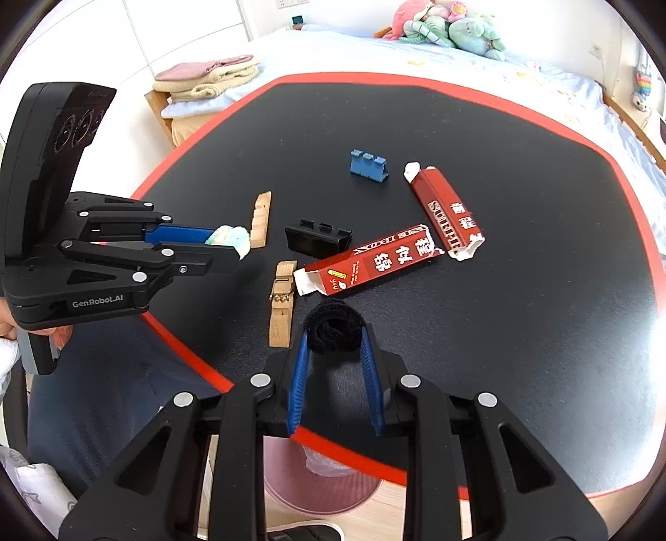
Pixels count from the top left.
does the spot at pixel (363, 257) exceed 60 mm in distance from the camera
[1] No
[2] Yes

2

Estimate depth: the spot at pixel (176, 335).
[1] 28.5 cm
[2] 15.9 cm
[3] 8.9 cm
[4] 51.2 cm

2

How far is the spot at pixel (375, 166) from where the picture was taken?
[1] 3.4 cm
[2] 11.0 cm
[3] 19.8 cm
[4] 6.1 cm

3

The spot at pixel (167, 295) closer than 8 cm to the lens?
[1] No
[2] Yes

1

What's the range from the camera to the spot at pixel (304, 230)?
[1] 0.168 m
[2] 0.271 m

1

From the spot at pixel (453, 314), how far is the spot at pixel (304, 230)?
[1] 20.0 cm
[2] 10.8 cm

2

